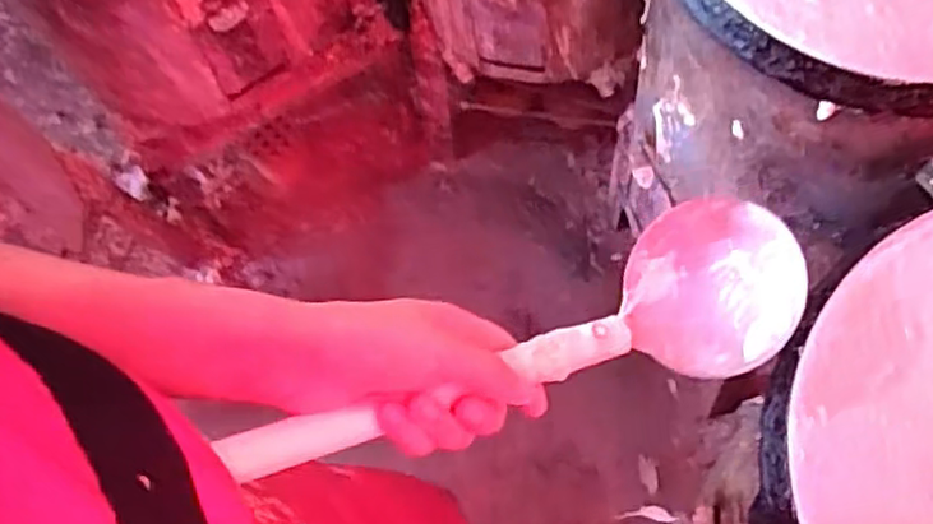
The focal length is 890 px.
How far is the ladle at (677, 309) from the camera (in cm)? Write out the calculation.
Opposite edges: (246, 482), (772, 212)
Actual span ≈ 28.9 cm
Span in the image = √((772 - 246)² + (482 - 212)²) = 591 px
Distance from the camera = focal length × actual span / span in the image = 890 × 28.9 / 591 = 43.5 cm
